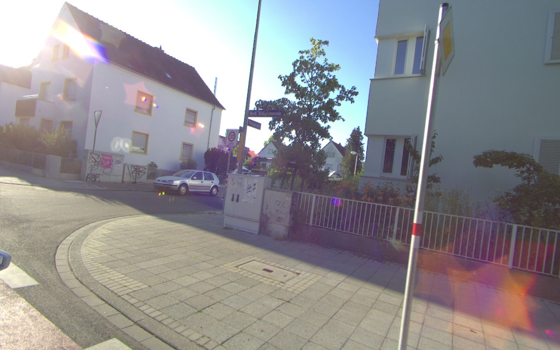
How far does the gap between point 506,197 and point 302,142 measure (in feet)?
15.9

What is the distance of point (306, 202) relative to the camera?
8659mm

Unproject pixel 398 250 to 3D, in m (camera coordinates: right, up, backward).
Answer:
(2.36, -1.31, -5.81)

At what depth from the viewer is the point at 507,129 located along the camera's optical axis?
23.6 ft

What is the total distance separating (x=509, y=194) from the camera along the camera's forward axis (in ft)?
20.0

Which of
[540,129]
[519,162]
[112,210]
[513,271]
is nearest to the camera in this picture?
[513,271]

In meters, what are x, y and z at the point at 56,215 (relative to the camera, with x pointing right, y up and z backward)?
(-5.65, -0.78, -7.25)

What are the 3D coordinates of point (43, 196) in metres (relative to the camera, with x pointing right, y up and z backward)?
(-7.69, -0.43, -9.30)

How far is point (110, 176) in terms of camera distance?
16392 millimetres

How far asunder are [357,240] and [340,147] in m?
69.3

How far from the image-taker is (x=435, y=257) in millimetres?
5496

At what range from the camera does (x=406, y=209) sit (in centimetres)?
675

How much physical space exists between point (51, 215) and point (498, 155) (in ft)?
35.0

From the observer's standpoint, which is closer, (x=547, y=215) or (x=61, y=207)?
(x=547, y=215)

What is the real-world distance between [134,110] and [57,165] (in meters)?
7.85

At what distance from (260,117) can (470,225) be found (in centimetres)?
565

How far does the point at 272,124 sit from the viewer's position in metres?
8.40

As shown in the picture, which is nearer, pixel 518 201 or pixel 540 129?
pixel 518 201

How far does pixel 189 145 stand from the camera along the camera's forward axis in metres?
25.8

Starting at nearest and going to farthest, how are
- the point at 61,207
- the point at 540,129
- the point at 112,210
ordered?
1. the point at 540,129
2. the point at 61,207
3. the point at 112,210

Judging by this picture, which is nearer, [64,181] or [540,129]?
[540,129]

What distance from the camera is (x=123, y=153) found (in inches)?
820

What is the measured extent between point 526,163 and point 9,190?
48.1ft
